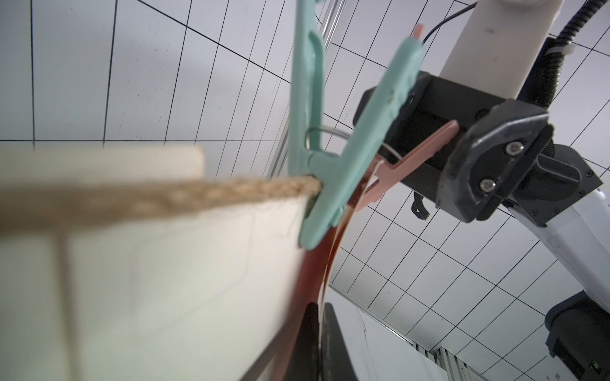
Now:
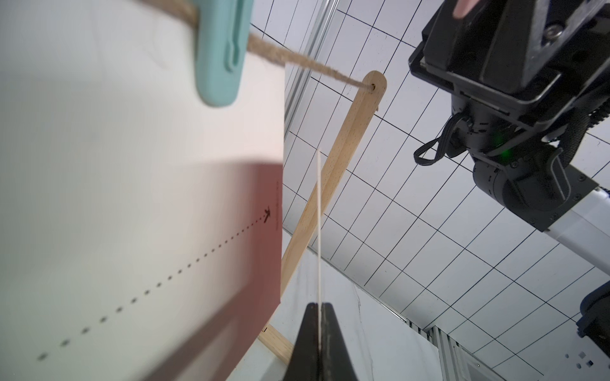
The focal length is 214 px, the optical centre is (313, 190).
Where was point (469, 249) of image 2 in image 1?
[470, 267]
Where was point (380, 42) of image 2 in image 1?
[373, 73]
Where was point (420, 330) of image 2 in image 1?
[427, 353]
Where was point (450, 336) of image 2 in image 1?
[458, 357]
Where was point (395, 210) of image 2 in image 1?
[395, 230]
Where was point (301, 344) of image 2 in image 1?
on the gripper
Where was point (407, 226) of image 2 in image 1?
[408, 246]
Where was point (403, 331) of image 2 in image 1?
[411, 355]
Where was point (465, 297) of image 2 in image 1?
[469, 316]
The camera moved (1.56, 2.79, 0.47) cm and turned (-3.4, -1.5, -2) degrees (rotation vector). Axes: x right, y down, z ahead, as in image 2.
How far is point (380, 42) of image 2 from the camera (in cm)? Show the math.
Same point in image 1: (373, 73)
Lens distortion: small, but non-square pixels can throw off triangulation
Depth ≈ 52.2 cm
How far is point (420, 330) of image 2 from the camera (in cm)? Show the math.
Same point in image 1: (427, 353)
Lens distortion: small, but non-square pixels can throw off triangulation
Depth ≈ 64.0 cm
